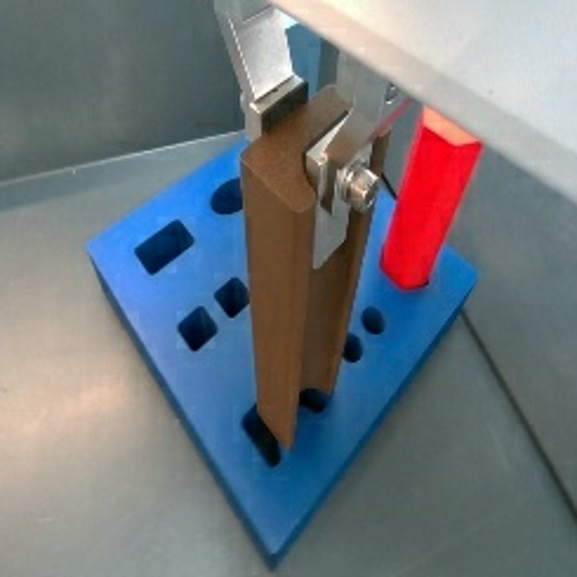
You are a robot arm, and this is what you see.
**camera to point (187, 95) distance pls
In metres, please. Answer in a sentence.**
In camera coordinates, point (187, 95) has a depth of 0.423 meters.

**is point (158, 29) behind point (276, 269) depth-wise**
Yes

**Report the depth value at point (300, 62). In metres, please. Answer in a sentence.**
The camera depth at point (300, 62) is 0.299 meters.

**point (137, 493) further than 0.1 meters from cam**
Yes

**Tell me the distance from the viewpoint to point (166, 556). In metres, please. Answer in a sentence.**
The distance from the camera to point (166, 556) is 0.237 meters.

**Guess how far point (401, 213) is from the lens. In metres, please. Answer in a sentence.**
The depth of point (401, 213) is 0.261 meters.

**Work out how far point (137, 493) is from point (300, 62). In metres, please. Answer in a sentence.**
The real-world distance between point (137, 493) and point (300, 62) is approximately 0.276 meters.

**How far is point (276, 269) located from point (166, 556) (metres)? Answer in a sentence.**
The 3D distance between point (276, 269) and point (166, 556) comes to 0.187 meters.

